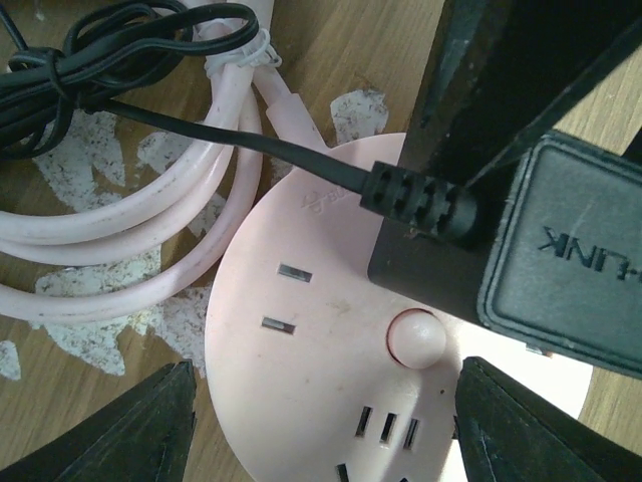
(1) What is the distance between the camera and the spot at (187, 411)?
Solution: 9.3 centimeters
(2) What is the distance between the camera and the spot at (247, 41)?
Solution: 8.8 centimeters
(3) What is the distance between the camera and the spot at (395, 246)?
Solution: 7.6 centimeters
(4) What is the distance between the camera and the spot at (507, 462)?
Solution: 7.0 centimeters
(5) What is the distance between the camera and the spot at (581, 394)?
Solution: 10.1 centimeters
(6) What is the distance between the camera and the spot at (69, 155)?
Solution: 11.0 centimeters
